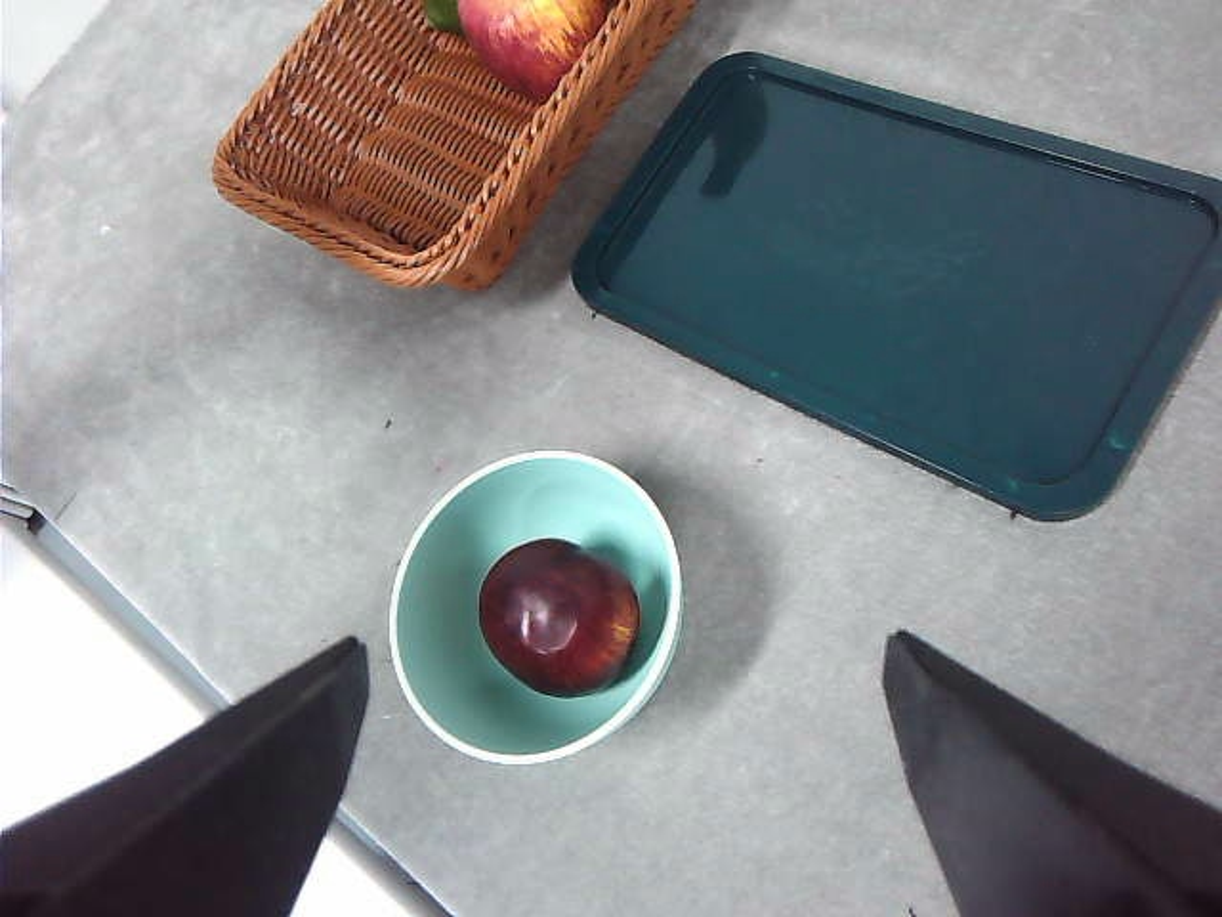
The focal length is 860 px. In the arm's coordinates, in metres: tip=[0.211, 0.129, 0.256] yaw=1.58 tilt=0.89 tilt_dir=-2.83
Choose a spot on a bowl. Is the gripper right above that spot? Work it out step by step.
Bowl: at (440, 690)
Where the gripper would land: (840, 802)
Offset right in the image ≈ -0.152 m
Offset up in the image ≈ 0.041 m
Image right, in the arm's axes = (cos(yaw), sin(yaw)) = (cos(1.58), sin(1.58)) = (-0.009, 1.000)
Image up, in the arm's axes = (-sin(yaw), cos(yaw)) = (-1.000, -0.009)
Move = offset right · image right + offset up · image up = -0.152 · (-0.009, 1.000) + 0.041 · (-1.000, -0.009) = (-0.040, -0.152) m
Target = tip + move = (0.211, 0.129) + (-0.040, -0.152) = (0.171, -0.023) m
Length of the move = √((-0.040)² + (-0.152)²) = 0.157 m
Lined up (within 0.02 m)? 0.157 ≥ 0.02, so no
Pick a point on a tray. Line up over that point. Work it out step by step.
Tray: at (917, 287)
Where the gripper would land: (840, 802)
Offset right in the image ≈ 0.057 m
Offset up in the image ≈ 0.209 m
Image right, in the arm's axes = (cos(yaw), sin(yaw)) = (cos(1.58), sin(1.58)) = (-0.009, 1.000)
Image up, in the arm's axes = (-sin(yaw), cos(yaw)) = (-1.000, -0.009)
Move = offset right · image right + offset up · image up = 0.057 · (-0.009, 1.000) + 0.209 · (-1.000, -0.009) = (-0.210, 0.055) m
Target = tip + move = (0.211, 0.129) + (-0.210, 0.055) = (0.001, 0.184) m
Length of the move = √((-0.210)² + 0.055²) = 0.217 m
Already lined up (within 0.02 m)? 0.217 ≥ 0.02, so no
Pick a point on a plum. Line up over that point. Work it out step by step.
Plum: at (558, 614)
Where the gripper would land: (840, 802)
Offset right in the image ≈ -0.091 m
Offset up in the image ≈ 0.063 m
Image right, in the arm's axes = (cos(yaw), sin(yaw)) = (cos(1.58), sin(1.58)) = (-0.009, 1.000)
Image up, in the arm's axes = (-sin(yaw), cos(yaw)) = (-1.000, -0.009)
Move = offset right · image right + offset up · image up = -0.091 · (-0.009, 1.000) + 0.063 · (-1.000, -0.009) = (-0.062, -0.092) m
Target = tip + move = (0.211, 0.129) + (-0.062, -0.092) = (0.149, 0.037) m
Length of the move = √((-0.062)² + (-0.092)²) = 0.111 m
Already lined up (within 0.02 m)? 0.111 ≥ 0.02, so no
